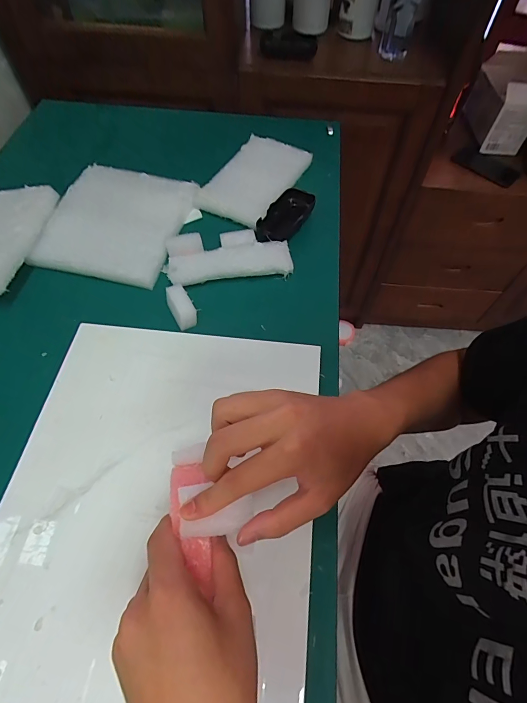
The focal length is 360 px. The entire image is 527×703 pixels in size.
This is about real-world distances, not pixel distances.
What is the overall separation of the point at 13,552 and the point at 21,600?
4.0 centimetres

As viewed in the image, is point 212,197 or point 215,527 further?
point 212,197

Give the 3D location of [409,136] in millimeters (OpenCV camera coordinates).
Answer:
(348, -509, 868)

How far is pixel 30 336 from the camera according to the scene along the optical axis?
0.46 m

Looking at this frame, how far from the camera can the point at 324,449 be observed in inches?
8.94

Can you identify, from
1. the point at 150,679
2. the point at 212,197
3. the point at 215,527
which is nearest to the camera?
the point at 150,679

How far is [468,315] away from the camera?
127.7 centimetres

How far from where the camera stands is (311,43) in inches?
30.09

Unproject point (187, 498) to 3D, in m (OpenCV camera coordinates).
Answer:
(-0.051, 0.098, 0.240)

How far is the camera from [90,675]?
282mm

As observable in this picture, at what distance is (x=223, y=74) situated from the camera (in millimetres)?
790

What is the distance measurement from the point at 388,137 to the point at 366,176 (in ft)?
0.34

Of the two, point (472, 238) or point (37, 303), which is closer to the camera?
point (37, 303)

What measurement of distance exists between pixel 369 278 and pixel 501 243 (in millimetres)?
375

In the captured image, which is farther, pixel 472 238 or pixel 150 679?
pixel 472 238

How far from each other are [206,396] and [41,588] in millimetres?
220

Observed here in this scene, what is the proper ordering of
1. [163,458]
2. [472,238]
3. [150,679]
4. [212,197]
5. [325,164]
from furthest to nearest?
1. [472,238]
2. [325,164]
3. [212,197]
4. [163,458]
5. [150,679]

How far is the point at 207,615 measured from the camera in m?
0.20

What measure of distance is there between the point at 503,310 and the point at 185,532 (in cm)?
134.7

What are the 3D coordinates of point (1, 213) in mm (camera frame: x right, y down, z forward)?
(-366, -192, 529)

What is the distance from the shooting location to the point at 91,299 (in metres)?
0.49

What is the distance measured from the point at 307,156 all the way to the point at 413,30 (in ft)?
1.74

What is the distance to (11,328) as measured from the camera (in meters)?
0.46
